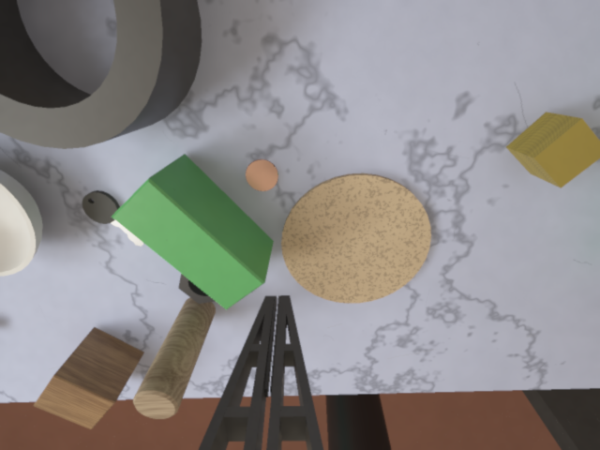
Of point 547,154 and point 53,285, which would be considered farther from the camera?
point 53,285

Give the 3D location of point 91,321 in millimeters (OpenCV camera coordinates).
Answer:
(-174, 80, 253)

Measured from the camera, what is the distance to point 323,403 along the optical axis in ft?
5.46

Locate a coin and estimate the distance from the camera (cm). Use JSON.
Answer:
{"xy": [262, 174], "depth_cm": 19.0}

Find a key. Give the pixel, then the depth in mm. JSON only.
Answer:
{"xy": [104, 211], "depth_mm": 202}

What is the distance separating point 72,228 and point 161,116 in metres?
0.11

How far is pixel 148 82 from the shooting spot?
125 millimetres

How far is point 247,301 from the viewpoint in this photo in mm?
239

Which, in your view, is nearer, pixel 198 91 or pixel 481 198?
pixel 198 91

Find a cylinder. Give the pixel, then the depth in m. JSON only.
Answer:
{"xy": [174, 362], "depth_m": 0.184}

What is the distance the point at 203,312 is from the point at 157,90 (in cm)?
15.6

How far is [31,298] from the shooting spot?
24.4 cm

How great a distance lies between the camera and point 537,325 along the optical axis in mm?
243

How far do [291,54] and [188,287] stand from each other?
0.16m

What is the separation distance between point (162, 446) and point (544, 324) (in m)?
2.37

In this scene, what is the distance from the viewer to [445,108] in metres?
0.17

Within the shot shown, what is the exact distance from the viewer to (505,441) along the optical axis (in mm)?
1782

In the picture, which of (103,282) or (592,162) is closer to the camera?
(592,162)

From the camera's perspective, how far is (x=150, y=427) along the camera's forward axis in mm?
1814

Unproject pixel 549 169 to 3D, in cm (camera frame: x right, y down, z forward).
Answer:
(13.2, -2.9, 16.0)

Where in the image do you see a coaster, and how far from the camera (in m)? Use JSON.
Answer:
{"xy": [355, 238], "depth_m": 0.206}

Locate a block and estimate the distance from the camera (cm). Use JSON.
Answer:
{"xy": [199, 232], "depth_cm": 15.6}
